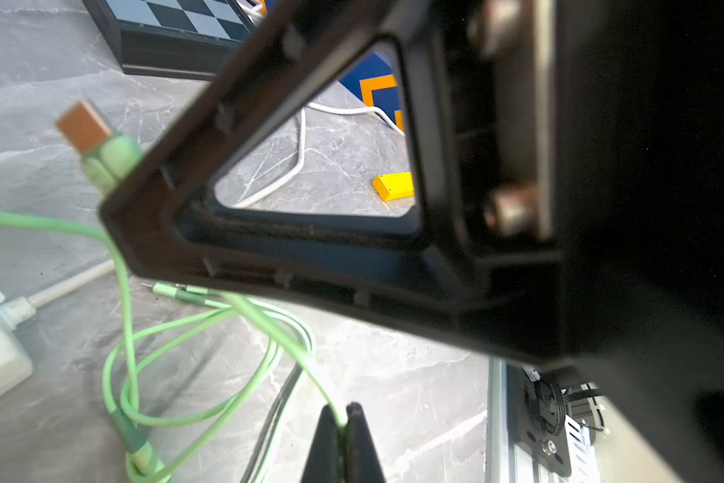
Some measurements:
Operator: fingertips to the white charger block, forward component along the gripper's axis only? Roughly is fine. Write numbers in words.
Robot: Three centimetres.
Operator: sideways move needed to align with the white charger block? Roughly is fine. Write numbers in words.
Robot: Left: fourteen centimetres.
